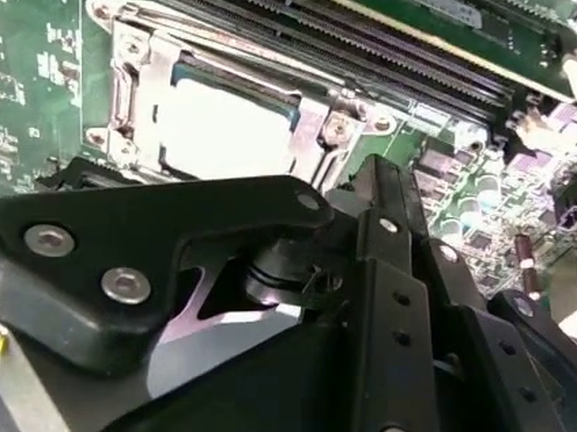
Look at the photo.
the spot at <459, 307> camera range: 10cm
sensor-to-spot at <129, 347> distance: 7cm
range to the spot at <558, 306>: 20cm
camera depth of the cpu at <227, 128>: 19cm
